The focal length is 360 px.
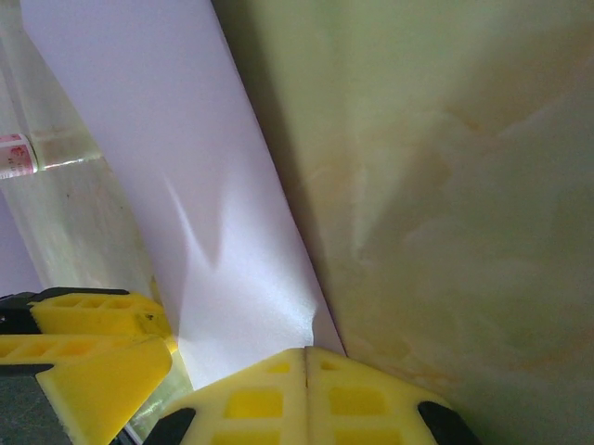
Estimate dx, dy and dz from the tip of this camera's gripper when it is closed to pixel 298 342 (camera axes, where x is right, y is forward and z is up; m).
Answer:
(-0.002, 0.002, 0.005)

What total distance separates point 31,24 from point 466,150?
191 mm

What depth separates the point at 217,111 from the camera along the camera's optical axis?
0.085m

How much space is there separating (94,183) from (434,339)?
0.174 metres

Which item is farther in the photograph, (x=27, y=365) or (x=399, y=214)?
(x=27, y=365)

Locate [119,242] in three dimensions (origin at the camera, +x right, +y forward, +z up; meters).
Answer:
(-0.090, 0.180, -0.010)

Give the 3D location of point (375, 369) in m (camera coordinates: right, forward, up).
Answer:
(0.016, 0.076, -0.031)

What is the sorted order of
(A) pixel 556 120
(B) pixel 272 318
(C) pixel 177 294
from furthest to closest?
(C) pixel 177 294 > (B) pixel 272 318 > (A) pixel 556 120

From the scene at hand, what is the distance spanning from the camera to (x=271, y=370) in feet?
0.257

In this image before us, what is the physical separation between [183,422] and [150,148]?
8.6 centimetres

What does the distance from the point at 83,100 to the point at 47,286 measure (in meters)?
0.461

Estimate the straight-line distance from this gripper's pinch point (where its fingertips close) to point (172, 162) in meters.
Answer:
0.070

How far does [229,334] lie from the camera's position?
123 mm

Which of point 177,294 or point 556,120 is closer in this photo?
point 556,120

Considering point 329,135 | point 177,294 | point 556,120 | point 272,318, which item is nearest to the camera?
point 556,120

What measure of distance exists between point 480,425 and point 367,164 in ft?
0.165

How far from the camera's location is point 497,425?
61 millimetres

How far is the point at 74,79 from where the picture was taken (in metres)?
0.144

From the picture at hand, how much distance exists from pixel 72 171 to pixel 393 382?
20.3cm

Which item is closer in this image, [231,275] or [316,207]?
[316,207]

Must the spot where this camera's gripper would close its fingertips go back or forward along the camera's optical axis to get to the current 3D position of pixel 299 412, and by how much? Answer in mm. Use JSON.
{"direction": "back", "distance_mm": 31}

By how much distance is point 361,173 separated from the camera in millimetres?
63

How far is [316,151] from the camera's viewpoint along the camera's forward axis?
0.226 feet

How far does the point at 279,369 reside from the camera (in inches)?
3.13

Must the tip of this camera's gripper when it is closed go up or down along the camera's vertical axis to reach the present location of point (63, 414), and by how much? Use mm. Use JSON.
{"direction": "down", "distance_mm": 23}

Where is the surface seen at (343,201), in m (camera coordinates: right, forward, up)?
(0.008, 0.069, 0.004)

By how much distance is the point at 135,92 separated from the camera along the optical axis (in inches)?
4.37
